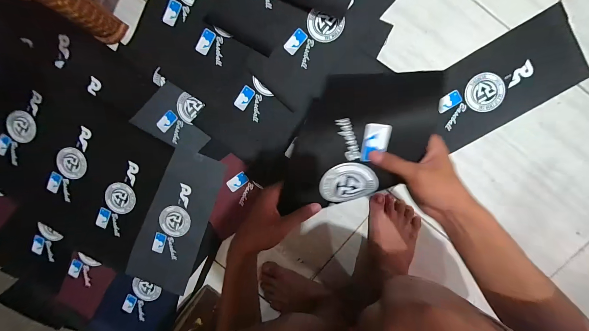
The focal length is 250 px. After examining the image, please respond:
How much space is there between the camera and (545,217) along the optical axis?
20.94 inches

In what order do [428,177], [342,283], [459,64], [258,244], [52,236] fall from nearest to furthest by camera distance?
[428,177]
[258,244]
[459,64]
[342,283]
[52,236]

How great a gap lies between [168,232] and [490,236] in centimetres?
64.0

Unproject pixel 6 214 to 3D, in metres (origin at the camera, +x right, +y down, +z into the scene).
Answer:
(-0.784, 0.135, 0.677)

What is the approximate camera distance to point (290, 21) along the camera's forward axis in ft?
1.73

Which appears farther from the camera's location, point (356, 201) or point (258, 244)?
point (356, 201)

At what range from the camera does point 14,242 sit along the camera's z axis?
2.463 ft

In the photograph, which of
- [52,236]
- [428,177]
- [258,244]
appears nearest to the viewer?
[428,177]

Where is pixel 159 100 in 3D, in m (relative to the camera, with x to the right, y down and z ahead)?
(-0.312, -0.150, 0.574)

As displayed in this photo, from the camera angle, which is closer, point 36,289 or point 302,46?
point 302,46

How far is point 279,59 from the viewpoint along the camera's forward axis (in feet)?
1.77

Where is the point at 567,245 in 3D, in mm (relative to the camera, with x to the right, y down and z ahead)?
(585, 170, 533)

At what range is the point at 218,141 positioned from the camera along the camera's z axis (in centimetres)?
57.6

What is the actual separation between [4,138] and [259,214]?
2.284 feet

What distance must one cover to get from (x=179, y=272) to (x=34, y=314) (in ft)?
1.30

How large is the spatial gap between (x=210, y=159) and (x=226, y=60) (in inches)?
8.83

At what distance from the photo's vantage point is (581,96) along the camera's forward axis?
0.49m

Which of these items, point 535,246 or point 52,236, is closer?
point 535,246

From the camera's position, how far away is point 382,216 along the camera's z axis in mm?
548

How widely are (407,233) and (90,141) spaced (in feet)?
2.55

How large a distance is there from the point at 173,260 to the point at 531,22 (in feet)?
3.08

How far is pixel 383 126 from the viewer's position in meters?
0.32

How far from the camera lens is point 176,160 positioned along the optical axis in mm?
589
